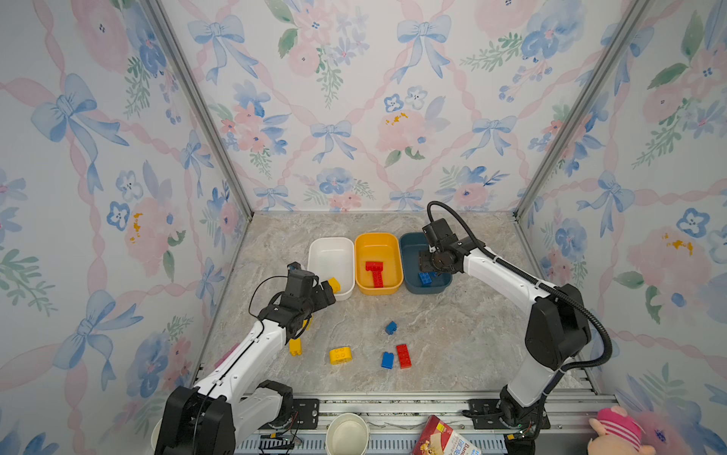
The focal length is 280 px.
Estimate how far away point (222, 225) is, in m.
1.07
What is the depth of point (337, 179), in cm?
114.0
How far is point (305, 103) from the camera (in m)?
0.92
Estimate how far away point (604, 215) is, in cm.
82.3
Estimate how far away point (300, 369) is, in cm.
83.3
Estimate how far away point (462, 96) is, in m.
0.90
